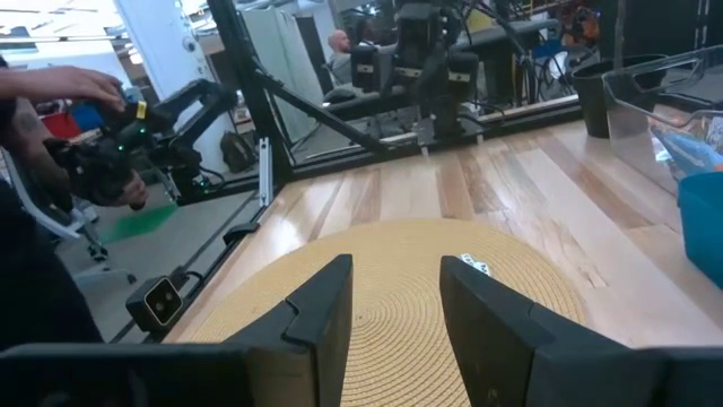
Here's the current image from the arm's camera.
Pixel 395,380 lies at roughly eleven inches from the camera.
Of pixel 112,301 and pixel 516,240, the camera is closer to pixel 516,240.
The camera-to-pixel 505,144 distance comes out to twenty-six inches.
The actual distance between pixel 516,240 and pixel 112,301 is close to one hundred four inches.
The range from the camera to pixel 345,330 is three inches.
